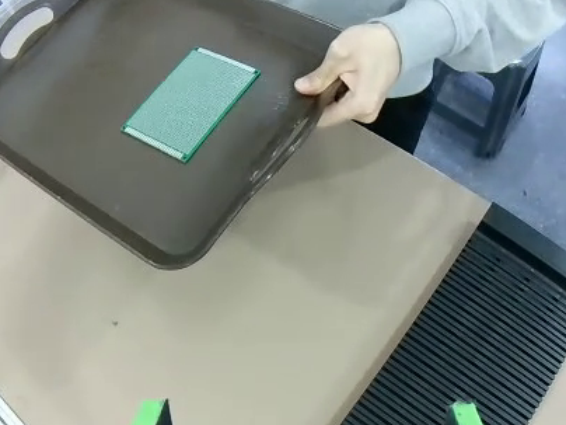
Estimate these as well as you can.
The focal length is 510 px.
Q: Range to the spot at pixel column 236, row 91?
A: 0.49 meters
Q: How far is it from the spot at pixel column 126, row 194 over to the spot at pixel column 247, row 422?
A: 0.29 meters
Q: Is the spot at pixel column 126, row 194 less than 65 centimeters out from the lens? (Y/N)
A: Y
